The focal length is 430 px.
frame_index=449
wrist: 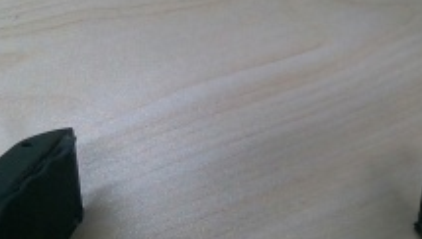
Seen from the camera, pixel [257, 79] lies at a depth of twelve centimetres.
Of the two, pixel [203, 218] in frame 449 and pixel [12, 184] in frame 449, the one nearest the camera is pixel [12, 184] in frame 449.
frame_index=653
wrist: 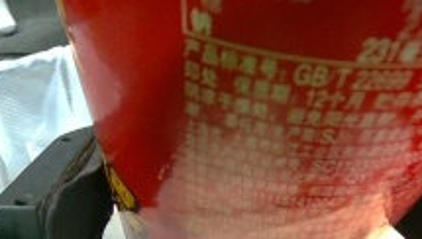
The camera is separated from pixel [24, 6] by one hundred seventy-seven centimetres.
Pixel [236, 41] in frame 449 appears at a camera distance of thirteen centimetres.
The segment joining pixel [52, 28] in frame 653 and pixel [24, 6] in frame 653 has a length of nineteen centimetres.
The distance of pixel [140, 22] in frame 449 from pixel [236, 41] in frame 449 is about three centimetres.
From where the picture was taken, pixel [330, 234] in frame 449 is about ten centimetres away.
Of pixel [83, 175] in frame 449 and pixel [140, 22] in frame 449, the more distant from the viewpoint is pixel [140, 22] in frame 449.
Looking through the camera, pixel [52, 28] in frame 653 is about one hundred sixty-nine centimetres away.
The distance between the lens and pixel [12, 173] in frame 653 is thirty-one centimetres.
